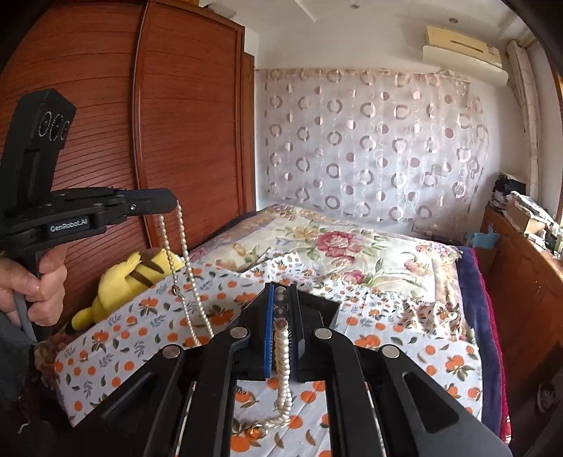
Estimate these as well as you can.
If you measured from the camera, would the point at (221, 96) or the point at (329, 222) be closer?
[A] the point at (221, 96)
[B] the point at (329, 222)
[A]
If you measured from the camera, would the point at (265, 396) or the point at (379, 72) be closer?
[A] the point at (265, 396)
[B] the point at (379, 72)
[A]
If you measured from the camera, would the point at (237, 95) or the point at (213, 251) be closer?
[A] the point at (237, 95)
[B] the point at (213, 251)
[B]
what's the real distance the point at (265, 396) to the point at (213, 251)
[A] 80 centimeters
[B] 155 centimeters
[A]
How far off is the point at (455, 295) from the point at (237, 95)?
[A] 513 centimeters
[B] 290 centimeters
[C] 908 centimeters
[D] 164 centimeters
[D]
